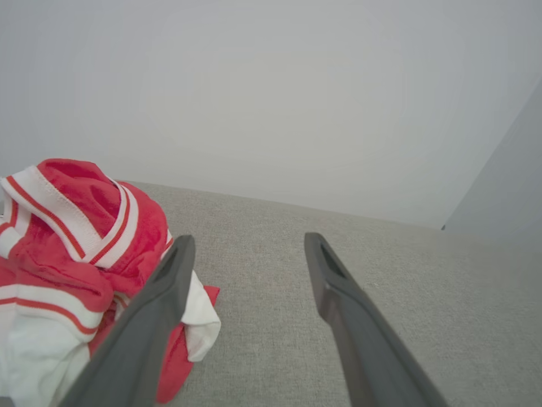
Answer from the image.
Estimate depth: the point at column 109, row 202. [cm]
17.5 centimetres

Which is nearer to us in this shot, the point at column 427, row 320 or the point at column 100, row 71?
the point at column 427, row 320

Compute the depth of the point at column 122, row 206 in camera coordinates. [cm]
18.0 centimetres

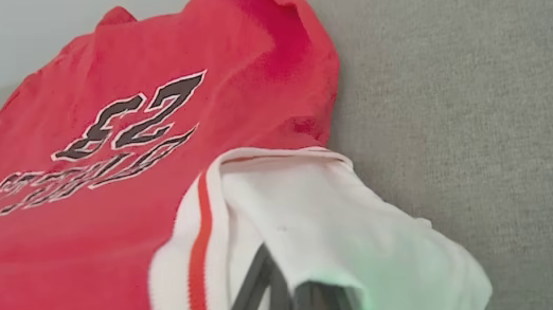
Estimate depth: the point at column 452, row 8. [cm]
32.1 centimetres

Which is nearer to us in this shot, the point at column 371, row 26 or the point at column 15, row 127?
the point at column 371, row 26

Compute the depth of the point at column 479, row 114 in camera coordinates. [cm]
26.2 centimetres

